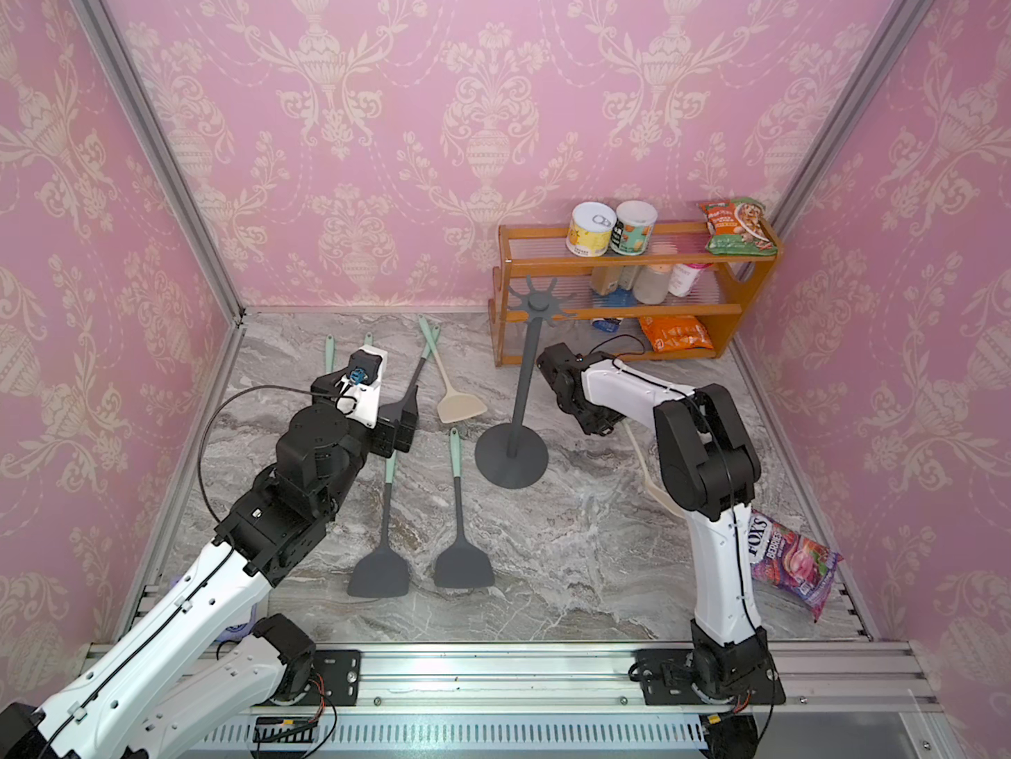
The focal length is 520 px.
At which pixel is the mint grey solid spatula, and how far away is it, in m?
(466, 564), 0.835 m
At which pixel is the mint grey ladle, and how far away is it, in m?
(382, 572), 0.855 m
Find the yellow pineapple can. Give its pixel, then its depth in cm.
(589, 235), 87.4 cm
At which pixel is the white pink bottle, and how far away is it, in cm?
(684, 274), 98.5 cm
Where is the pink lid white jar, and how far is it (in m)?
(652, 283), 1.007 m
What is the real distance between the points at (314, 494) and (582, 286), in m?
0.75
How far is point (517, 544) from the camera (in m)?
0.88
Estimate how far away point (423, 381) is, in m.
1.10
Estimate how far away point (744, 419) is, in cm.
103.8
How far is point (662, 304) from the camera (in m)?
1.03
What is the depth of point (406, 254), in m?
1.14
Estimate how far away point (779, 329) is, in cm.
108.5
